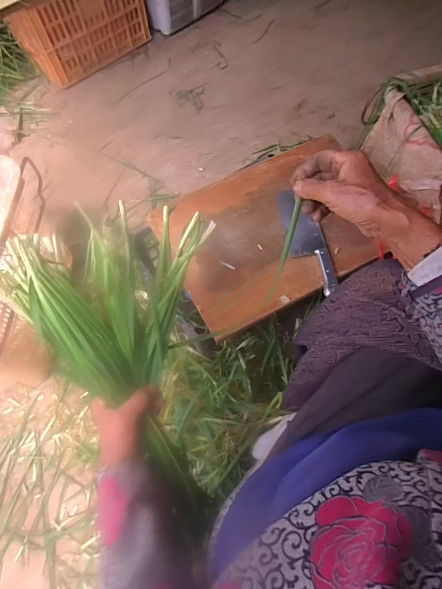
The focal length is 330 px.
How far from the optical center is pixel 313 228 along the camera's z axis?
28.87 inches

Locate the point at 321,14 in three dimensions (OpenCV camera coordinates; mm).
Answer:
(516, -1441, 1699)

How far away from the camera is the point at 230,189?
31.10 inches

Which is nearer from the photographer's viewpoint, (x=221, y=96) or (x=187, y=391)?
(x=187, y=391)

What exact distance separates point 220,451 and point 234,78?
146.2cm

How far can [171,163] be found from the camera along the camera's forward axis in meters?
1.257

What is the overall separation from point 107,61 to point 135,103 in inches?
13.27

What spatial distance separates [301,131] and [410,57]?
674 millimetres

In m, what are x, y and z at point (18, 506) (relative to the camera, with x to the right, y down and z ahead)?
(-0.489, 0.511, 0.799)

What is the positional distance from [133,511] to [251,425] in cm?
36.3

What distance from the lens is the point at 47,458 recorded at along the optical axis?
83.5cm

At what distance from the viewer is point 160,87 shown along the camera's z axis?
1436 millimetres

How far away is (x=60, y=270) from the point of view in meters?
0.386

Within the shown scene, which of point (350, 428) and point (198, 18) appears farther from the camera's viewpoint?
point (198, 18)

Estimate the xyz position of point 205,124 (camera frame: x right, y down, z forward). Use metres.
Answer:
(-0.064, -0.692, 1.344)

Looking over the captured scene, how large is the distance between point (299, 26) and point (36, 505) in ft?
7.136

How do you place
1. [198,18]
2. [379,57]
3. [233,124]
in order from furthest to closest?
[198,18], [379,57], [233,124]

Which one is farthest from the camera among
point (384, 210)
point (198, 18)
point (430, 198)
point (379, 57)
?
point (198, 18)

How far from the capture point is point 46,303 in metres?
0.371

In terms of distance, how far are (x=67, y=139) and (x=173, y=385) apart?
3.795 ft

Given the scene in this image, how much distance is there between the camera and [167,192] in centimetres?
120.0

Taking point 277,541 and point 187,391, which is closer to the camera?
point 277,541

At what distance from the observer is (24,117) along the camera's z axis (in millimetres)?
1400
